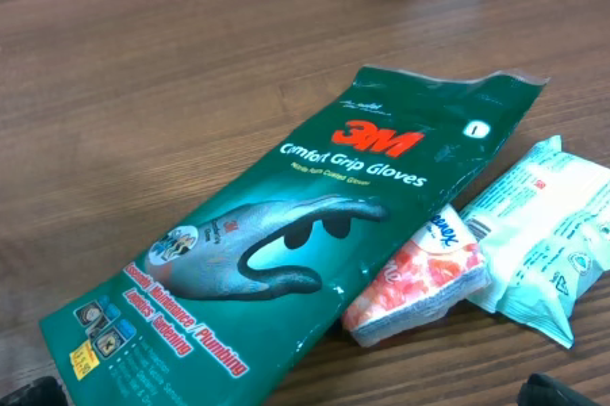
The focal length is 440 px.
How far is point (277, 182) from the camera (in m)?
0.27
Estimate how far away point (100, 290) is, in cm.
24.3
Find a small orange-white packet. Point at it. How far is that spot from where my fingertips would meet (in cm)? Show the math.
Where the fingertips would meet: at (293, 400), depth: about 9.5 cm
Small orange-white packet: at (422, 276), depth: about 20.2 cm
Forward = object depth - fingertip depth = 20.2 - 9.5 = 10.7 cm
Right of the fingertips: about 5.8 cm
Down from the fingertips: about -1.9 cm
Total distance = sqrt(forward^2 + right^2 + down^2) = sqrt(10.7^2 + 5.8^2 + (-1.9)^2) = 12.3 cm
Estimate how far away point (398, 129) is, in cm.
26.9
